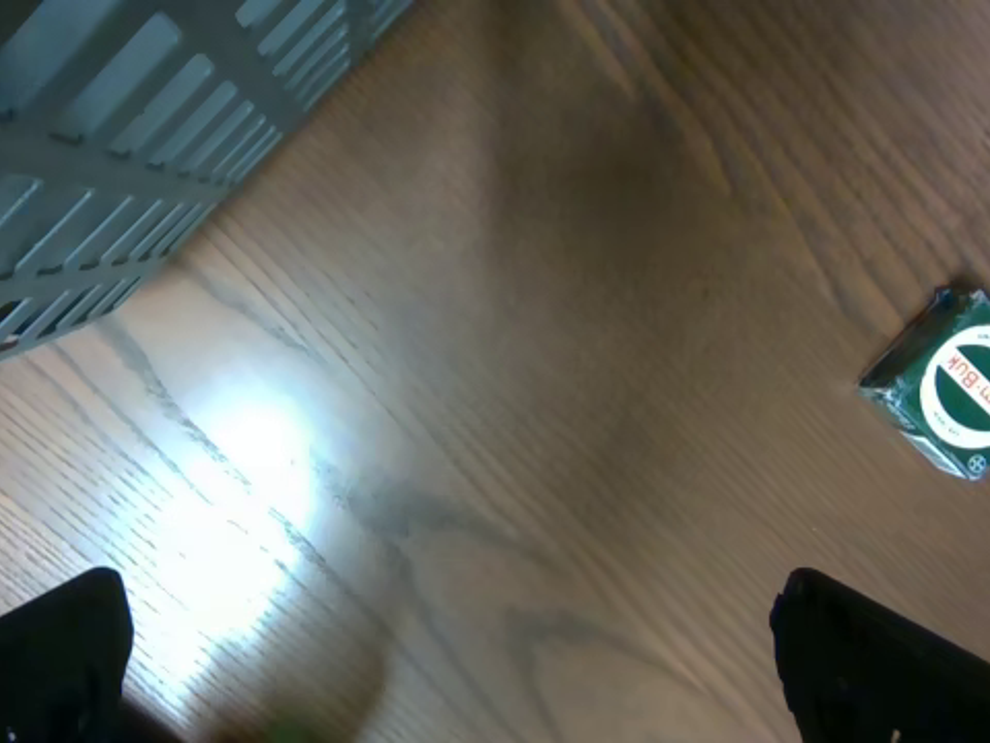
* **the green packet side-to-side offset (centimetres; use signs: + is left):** -23.5
